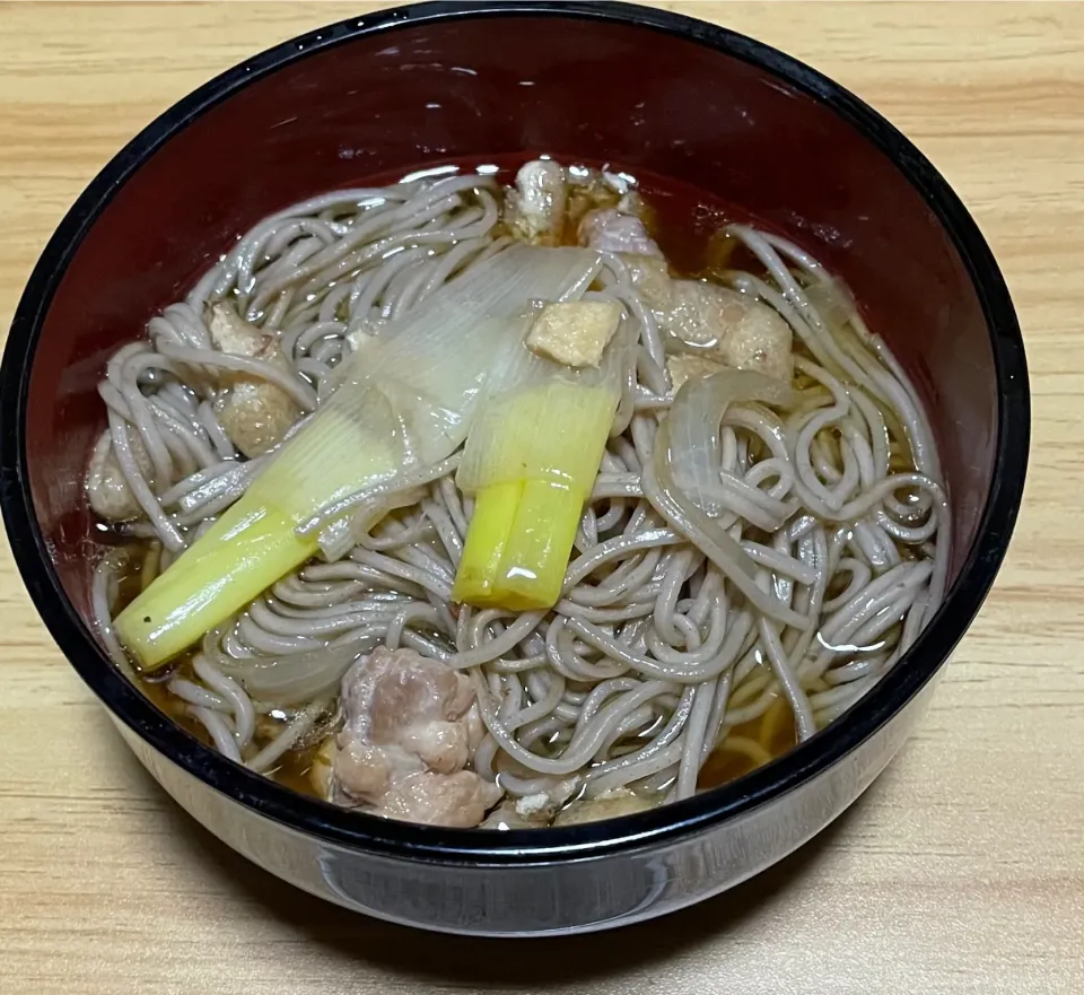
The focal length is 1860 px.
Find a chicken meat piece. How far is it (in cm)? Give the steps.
Position in the image: (410, 742)
Edge pixels: (372, 654), (446, 823)
Apparent size = sqrt((446 - 372)**2 + (823 - 654)**2) = 184 px
Actual size ~ 2.4 cm
Distance from the camera = focal length * actual size / apparent size = 1860 * 2.4 / 184 = 24.3 cm
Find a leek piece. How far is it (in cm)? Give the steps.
Position in the image: (358, 442)
Edge pixels: (131, 652), (578, 249)
Apparent size = sqrt((578 - 131)**2 + (652 - 249)**2) = 602 px
Actual size ~ 8.5 cm
Distance from the camera = focal length * actual size / apparent size = 1860 * 8.5 / 602 = 26.3 cm
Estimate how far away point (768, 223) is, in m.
0.301
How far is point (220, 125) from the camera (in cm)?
27.7
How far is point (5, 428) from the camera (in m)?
0.236
